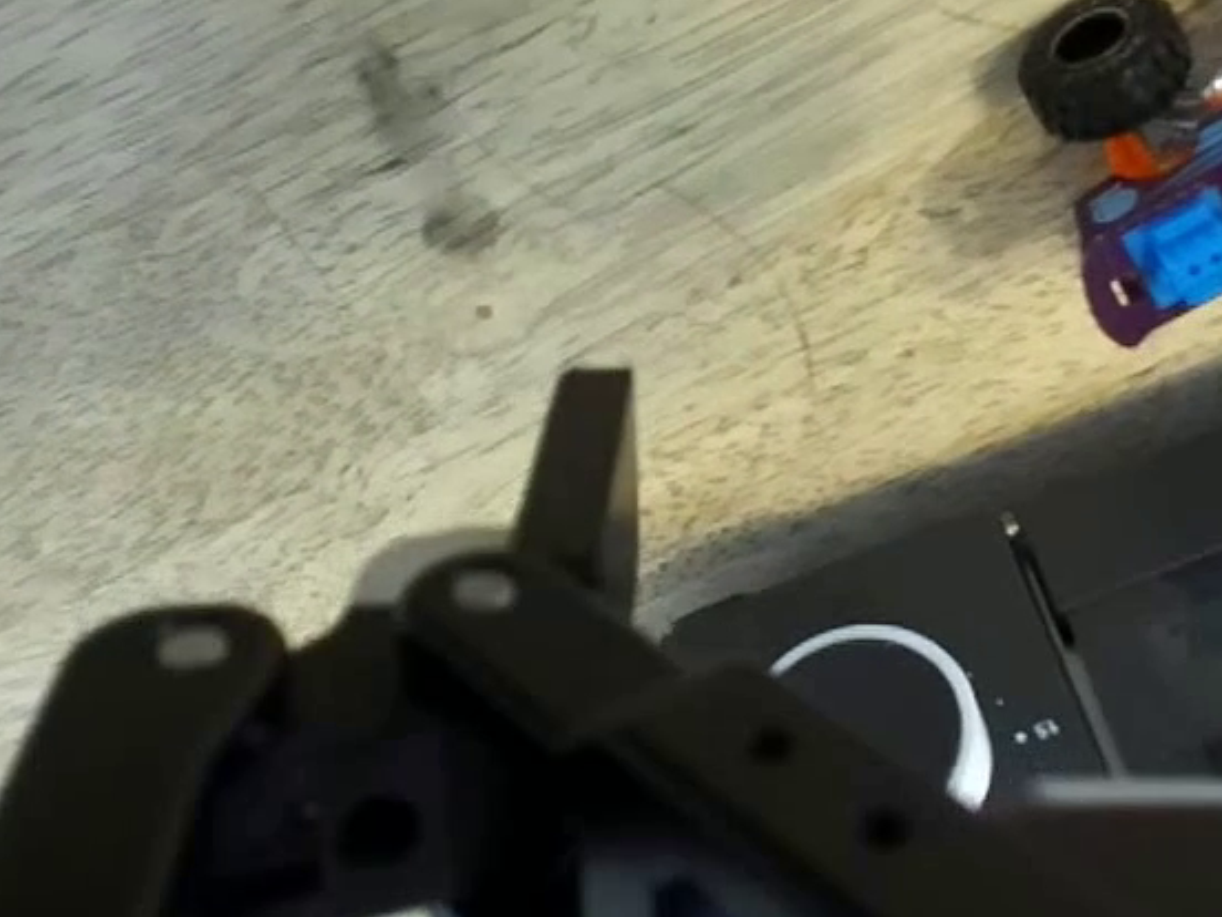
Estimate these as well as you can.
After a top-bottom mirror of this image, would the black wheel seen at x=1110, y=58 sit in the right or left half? Right
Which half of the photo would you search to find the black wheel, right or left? Right
